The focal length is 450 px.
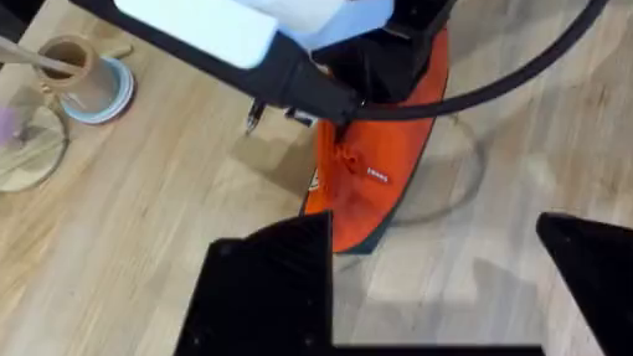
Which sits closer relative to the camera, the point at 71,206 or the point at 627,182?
the point at 627,182

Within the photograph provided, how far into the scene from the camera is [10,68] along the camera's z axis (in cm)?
55.5

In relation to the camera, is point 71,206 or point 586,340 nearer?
point 586,340

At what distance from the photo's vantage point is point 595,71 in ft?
1.437

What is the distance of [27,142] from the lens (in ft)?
1.657

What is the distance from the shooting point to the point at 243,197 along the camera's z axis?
1.484ft

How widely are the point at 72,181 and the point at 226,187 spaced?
17.0cm

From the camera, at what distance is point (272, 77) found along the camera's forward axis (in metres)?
0.195

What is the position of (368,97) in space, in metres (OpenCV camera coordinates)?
(0.040, -0.062, 0.347)

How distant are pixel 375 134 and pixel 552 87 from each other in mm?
217

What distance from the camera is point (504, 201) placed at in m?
0.409

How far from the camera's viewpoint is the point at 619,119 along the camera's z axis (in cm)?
41.8

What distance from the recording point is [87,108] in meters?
0.490

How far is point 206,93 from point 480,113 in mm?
290

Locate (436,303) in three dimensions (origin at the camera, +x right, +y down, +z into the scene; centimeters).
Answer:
(10.5, 11.0, 38.9)

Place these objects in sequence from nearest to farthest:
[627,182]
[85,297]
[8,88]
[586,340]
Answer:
[586,340] < [627,182] < [85,297] < [8,88]

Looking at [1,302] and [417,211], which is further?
[1,302]

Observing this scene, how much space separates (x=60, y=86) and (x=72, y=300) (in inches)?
8.19

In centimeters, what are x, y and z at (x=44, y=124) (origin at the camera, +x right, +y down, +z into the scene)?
(-29.8, -5.8, 51.0)

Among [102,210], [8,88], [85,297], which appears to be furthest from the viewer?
[8,88]

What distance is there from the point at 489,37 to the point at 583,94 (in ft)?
0.359

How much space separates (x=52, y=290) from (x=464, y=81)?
1.508 ft

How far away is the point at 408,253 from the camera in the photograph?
40.8 centimetres
